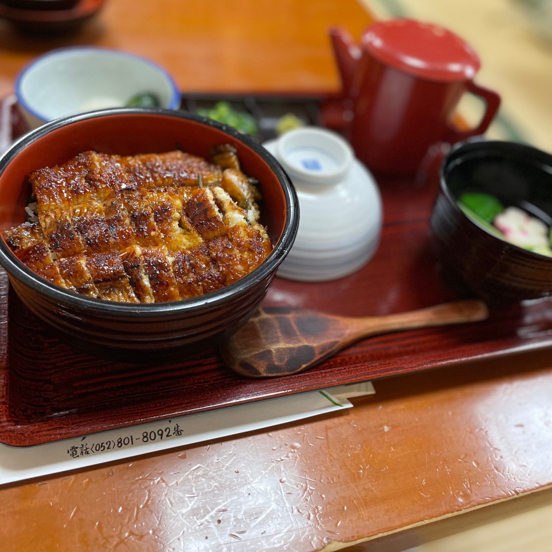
Any idea how wide the red teapot is? 12.0 cm
Give an estimate of the overall length of the grilled eel fillet at column 144, row 225. 14.4 cm
closer to camera: the wooden rice paddle or the small white dish at column 88, row 83? the wooden rice paddle
How long do you think the red teapot lid at column 421, row 49 is? 9.0 cm
Distance between the red teapot lid at column 421, row 49 and the small white dish at column 88, row 83 please 26.1 cm
What's the distance between the grilled eel fillet at column 144, row 225 and the wooden rice paddle at column 323, row 335? 12.7 cm
